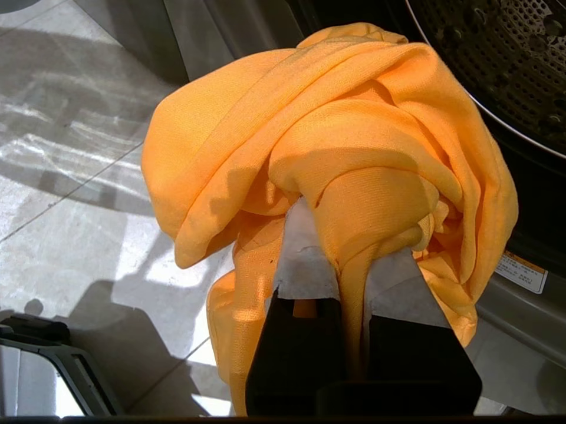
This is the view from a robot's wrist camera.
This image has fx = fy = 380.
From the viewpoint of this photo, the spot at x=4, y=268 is 26 in away.
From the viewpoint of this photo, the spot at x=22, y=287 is 26 in away.
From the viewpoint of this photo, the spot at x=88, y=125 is 28 in away.
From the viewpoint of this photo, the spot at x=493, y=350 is 18 in away.
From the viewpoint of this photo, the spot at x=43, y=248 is 26 in away.
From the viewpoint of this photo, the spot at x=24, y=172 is 28 in away.
